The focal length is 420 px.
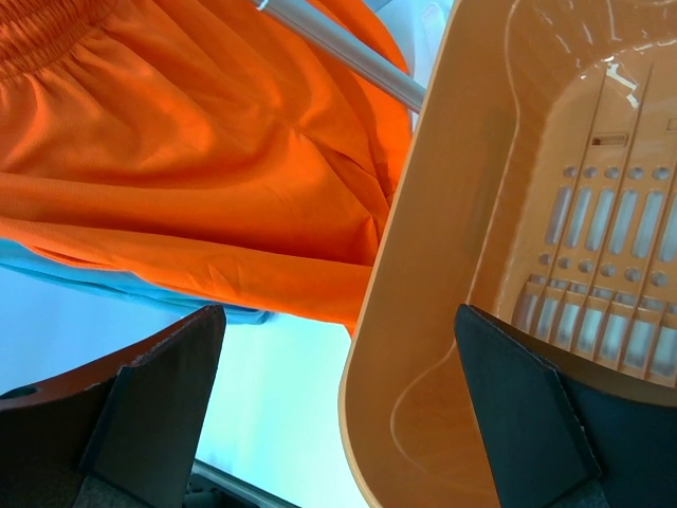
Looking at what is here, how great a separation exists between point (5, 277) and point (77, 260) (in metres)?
0.590

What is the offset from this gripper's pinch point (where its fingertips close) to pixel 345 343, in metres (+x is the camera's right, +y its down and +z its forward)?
(0.005, 0.086, 0.367)

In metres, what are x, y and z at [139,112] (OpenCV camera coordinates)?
(-0.155, -0.111, 0.313)

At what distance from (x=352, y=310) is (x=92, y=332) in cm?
65.6

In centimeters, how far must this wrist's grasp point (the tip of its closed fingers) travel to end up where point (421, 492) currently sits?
17.1

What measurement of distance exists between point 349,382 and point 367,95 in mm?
367

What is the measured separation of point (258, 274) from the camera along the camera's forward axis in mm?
337

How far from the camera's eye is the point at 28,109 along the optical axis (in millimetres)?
263

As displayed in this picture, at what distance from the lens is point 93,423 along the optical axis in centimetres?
7.2

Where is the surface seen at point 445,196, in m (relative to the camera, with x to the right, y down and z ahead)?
(0.076, -0.046, 0.304)

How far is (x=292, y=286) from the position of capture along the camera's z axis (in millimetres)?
352

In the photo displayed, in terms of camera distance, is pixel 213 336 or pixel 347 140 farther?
pixel 347 140

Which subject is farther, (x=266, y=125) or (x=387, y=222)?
(x=266, y=125)

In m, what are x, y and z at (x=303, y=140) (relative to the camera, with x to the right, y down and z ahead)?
(-0.040, -0.119, 0.415)

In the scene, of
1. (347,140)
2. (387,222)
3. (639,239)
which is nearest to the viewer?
(387,222)

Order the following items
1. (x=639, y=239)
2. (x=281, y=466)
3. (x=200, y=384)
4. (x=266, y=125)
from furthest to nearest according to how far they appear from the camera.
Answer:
(x=281, y=466)
(x=266, y=125)
(x=639, y=239)
(x=200, y=384)

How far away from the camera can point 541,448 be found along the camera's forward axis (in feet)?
0.285

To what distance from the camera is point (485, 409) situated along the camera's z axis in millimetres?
121

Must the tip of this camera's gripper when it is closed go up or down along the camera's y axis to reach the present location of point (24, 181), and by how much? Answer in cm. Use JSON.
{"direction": "up", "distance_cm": 6.7}

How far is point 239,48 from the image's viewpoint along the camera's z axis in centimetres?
39.1

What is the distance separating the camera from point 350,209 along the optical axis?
437 mm

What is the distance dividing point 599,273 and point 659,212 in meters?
0.058

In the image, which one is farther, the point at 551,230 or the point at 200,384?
the point at 551,230

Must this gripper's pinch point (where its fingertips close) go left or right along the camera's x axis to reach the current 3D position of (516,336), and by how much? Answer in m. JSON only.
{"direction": "right", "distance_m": 0.048}

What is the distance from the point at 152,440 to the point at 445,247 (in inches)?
10.05

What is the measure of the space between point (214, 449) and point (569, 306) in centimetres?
59.6

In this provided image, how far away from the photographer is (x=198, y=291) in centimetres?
31.6
